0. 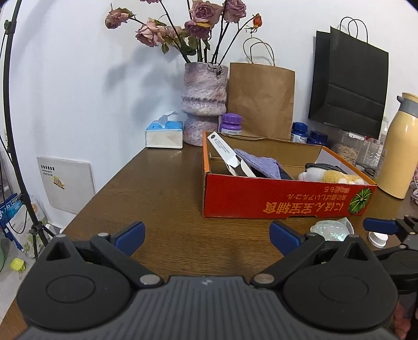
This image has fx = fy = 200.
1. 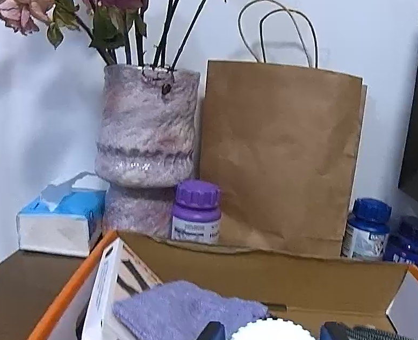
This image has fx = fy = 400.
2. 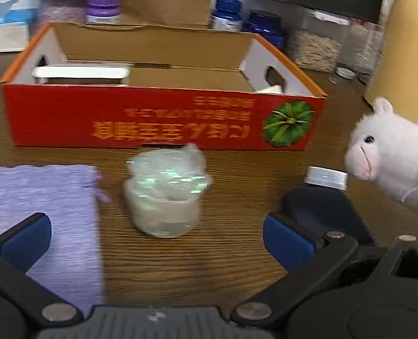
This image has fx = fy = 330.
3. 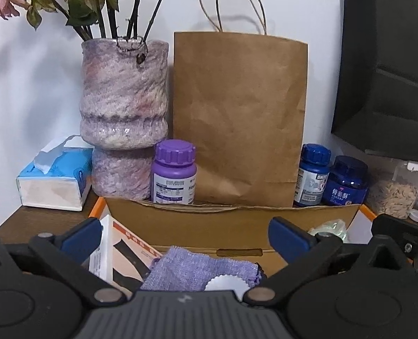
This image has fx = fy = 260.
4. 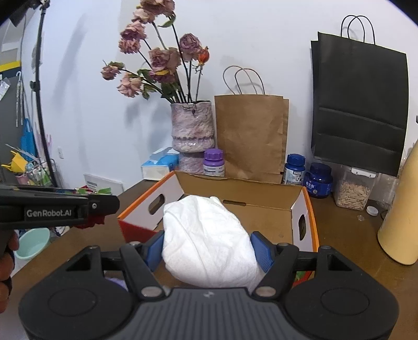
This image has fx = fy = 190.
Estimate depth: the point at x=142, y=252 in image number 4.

It's 0.093 m away.

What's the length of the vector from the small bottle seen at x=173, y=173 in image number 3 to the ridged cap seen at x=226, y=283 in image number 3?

Close to 0.176 m.

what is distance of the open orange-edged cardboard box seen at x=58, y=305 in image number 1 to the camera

It's about 0.256 m away.

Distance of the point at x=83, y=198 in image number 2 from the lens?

0.214 m, roughly.

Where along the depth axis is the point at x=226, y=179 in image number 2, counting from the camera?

0.312 m, roughly.

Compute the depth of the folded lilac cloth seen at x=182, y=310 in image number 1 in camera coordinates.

The folded lilac cloth seen at x=182, y=310 in image number 1 sits about 0.299 m away.

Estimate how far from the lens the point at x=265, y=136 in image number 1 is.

Close to 0.497 m.

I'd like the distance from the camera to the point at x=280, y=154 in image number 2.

Looks like 0.361 m.

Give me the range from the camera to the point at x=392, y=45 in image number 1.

That's 0.507 m.

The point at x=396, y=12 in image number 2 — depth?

Roughly 0.435 m from the viewpoint.

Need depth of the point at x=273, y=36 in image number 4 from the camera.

Estimated at 0.405 m.

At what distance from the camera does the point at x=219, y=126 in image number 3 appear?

It's 0.372 m away.

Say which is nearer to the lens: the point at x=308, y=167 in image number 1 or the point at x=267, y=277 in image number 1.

The point at x=267, y=277 in image number 1 sits closer.

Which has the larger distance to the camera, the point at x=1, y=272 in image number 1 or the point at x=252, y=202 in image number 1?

My answer is the point at x=252, y=202 in image number 1.

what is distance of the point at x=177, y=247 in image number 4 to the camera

The point at x=177, y=247 in image number 4 sits about 0.119 m away.

